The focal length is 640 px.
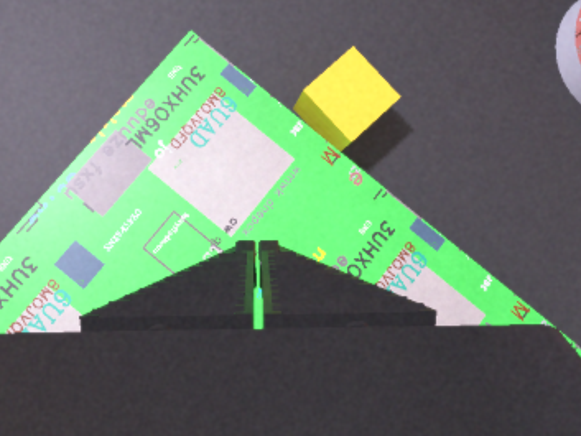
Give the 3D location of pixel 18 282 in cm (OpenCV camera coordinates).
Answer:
(-10.2, 2.4, 23.7)

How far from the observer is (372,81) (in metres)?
0.250

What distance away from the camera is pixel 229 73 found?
0.256 m

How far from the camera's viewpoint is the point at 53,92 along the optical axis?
25.8cm

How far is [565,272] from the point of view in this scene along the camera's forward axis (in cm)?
28.4

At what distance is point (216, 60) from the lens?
256 mm

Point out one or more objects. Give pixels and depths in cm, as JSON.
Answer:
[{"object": "cube", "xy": [344, 99], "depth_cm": 24.8}]

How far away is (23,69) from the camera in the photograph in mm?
257

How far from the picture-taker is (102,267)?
0.242 meters

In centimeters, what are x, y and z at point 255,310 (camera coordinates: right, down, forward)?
(-1.4, 3.5, 24.9)

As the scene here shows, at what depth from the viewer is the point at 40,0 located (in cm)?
26.1
